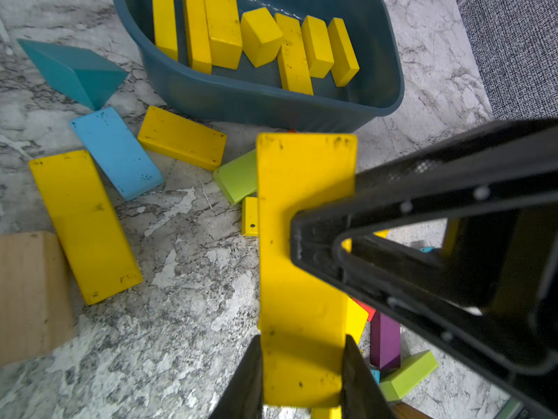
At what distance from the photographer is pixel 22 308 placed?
0.416ft

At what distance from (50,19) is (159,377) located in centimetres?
24.8

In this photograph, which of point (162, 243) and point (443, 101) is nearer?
point (162, 243)

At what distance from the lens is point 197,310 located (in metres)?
0.178

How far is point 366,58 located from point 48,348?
1.105ft

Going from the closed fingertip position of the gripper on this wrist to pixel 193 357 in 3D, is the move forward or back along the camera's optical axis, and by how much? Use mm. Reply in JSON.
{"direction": "forward", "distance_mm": 77}

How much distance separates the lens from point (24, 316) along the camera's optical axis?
0.414ft

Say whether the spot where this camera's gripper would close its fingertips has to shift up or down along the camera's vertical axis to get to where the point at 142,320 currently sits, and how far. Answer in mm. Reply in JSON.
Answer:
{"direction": "down", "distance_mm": 19}

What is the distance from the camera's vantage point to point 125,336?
6.32 inches

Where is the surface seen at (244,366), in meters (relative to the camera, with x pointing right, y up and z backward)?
(-0.009, -0.040, -0.065)

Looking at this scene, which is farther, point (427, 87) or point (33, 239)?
point (427, 87)

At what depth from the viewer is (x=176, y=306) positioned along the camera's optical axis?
0.570 ft

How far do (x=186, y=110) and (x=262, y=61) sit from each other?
0.094m

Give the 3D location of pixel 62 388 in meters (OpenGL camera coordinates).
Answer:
(-0.126, -0.097, -0.145)

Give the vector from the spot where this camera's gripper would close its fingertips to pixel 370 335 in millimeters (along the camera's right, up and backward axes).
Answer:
(84, -66, -132)

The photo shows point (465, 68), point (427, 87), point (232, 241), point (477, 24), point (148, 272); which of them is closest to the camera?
point (148, 272)

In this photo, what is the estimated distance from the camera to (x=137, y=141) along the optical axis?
174mm

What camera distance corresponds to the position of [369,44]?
0.252 m

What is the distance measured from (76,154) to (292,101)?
0.146 meters

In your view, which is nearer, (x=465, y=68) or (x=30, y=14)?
(x=30, y=14)

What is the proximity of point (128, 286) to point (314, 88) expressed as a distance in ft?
0.793

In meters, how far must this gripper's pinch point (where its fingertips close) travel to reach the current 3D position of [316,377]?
0.025

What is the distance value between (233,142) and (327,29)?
0.526 ft

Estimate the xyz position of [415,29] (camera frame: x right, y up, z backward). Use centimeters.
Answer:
(23.0, 28.2, -37.9)

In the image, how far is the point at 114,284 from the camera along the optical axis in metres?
0.153

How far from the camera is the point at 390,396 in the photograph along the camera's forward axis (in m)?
0.200

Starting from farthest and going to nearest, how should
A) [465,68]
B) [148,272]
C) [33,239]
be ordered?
[465,68], [148,272], [33,239]
